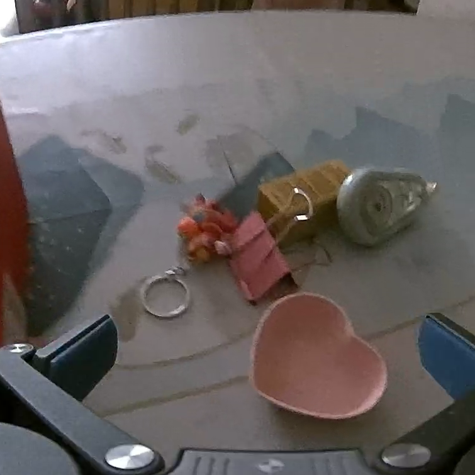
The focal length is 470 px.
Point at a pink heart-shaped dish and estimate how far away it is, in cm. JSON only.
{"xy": [316, 368], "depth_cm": 24.0}
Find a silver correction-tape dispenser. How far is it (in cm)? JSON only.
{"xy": [379, 197], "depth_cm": 31.2}
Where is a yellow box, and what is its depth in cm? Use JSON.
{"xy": [302, 195], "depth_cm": 30.7}
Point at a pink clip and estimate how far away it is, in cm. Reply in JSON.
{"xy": [260, 265], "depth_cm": 28.0}
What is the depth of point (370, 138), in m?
0.420
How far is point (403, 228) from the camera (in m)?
0.341
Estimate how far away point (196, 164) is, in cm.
36.7
